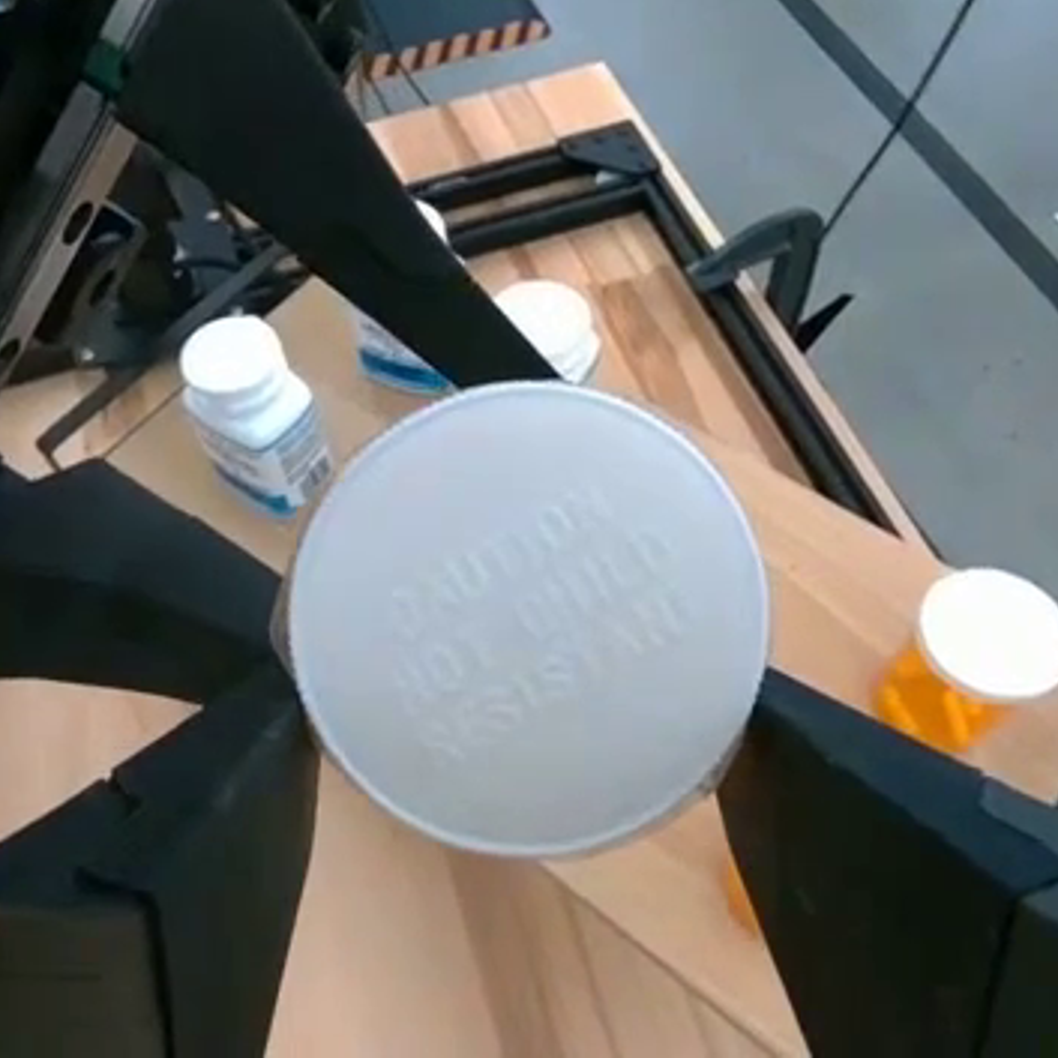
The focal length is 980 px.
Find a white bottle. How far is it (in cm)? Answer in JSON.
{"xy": [250, 403], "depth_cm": 36.8}
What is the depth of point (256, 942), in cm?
7.9
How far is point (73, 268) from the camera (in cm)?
12.7
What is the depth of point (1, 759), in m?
0.543
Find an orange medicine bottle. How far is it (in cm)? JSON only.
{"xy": [984, 663], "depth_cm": 29.9}
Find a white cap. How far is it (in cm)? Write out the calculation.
Position in the image: (531, 579)
Edges: (289, 620), (768, 620)
Apparent span = 768 - 289 = 479 px
Real span ≈ 4.5 cm
Distance = focal length · real span / apparent span = 980 · 4.5 / 479 = 9.2 cm
